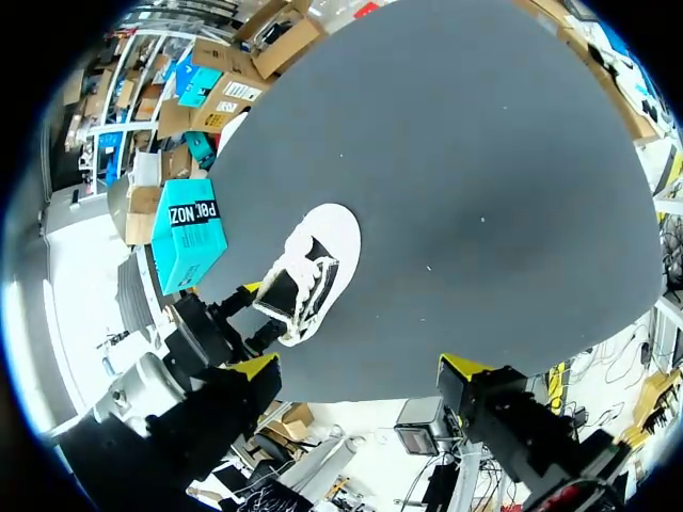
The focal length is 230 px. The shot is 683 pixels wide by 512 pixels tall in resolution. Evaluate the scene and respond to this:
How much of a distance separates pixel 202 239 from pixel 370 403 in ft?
4.81

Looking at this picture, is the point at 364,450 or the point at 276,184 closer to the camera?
the point at 276,184

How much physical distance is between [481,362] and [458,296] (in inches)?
4.41

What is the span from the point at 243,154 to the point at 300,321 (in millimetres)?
405

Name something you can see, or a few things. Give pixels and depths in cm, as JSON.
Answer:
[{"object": "shoe", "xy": [311, 275], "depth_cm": 28.4}]

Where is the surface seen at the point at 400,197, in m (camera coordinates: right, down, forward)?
(0.058, -0.099, 0.282)

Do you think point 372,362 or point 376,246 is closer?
point 376,246

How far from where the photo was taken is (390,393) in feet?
1.21

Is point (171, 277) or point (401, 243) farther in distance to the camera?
point (171, 277)

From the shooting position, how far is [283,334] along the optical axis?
0.28 m

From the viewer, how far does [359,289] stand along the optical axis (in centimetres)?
34.6

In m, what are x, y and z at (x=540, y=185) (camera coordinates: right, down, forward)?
(0.224, -0.107, 0.189)

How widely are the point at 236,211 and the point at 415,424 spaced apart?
1.14 metres

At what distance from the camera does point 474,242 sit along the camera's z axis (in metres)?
0.25

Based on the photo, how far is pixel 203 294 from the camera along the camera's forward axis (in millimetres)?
670

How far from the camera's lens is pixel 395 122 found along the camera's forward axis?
25.7 centimetres

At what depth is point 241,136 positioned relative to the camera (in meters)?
0.41

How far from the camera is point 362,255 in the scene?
0.33 m
